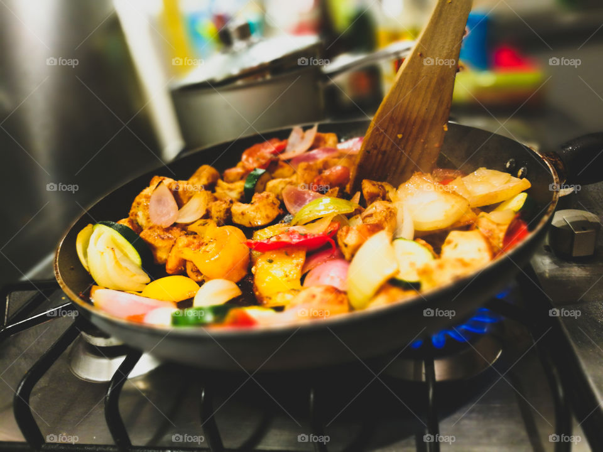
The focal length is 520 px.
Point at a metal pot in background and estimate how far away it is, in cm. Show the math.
Position in the image: (261, 86)
Edge pixels: (176, 112), (412, 43)
Size in pixels = √((412 − 176)² + (112 − 43)²) = 246 px
Actual size ≈ 24.9 cm
Depth = focal length × actual size ÷ size in pixels = 520 × 24.9 ÷ 246 = 52.6 cm
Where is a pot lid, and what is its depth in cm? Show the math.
Position in the image: (250, 56)
Edge pixels: (174, 84), (319, 40)
Size in pixels = √((319 − 174)² + (84 − 40)²) = 152 px
Actual size ≈ 14.9 cm
Depth = focal length × actual size ÷ size in pixels = 520 × 14.9 ÷ 152 = 51.0 cm
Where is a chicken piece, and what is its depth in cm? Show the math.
Position in the image: (456, 259)
Edge pixels: (421, 283), (485, 238)
Size in pixels = √((485 − 421)² + (283 − 238)²) = 78 px
Actual size ≈ 4.2 cm
Depth = focal length × actual size ÷ size in pixels = 520 × 4.2 ÷ 78 = 28.0 cm
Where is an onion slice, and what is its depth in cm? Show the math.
Position in the image: (125, 303)
Edge pixels: (91, 299), (174, 307)
Size in pixels = √((174 − 91)² + (307 − 299)²) = 83 px
Actual size ≈ 4.9 cm
Depth = focal length × actual size ÷ size in pixels = 520 × 4.9 ÷ 83 = 30.7 cm
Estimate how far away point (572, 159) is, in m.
0.337
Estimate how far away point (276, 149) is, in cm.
46.1
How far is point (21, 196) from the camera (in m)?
0.478
